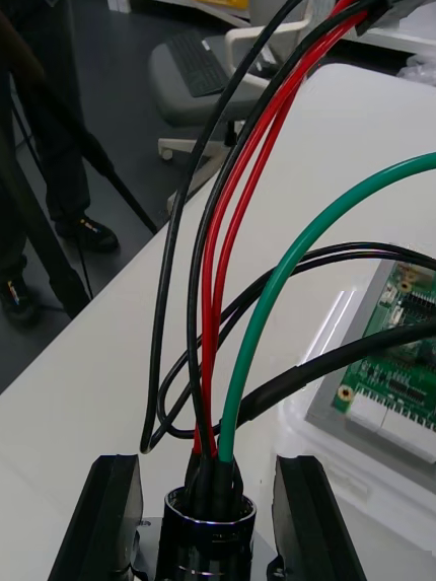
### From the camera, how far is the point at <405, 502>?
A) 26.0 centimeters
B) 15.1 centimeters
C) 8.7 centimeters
A) 26.0 centimeters

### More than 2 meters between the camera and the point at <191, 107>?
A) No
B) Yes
A) No

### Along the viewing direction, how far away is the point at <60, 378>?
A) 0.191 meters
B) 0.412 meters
B) 0.412 meters

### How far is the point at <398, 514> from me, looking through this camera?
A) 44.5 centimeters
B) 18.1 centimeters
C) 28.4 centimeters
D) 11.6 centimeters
C) 28.4 centimeters

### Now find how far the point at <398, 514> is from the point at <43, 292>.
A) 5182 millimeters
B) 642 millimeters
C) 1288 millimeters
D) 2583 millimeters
C) 1288 millimeters

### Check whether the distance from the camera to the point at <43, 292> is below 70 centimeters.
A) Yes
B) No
B) No

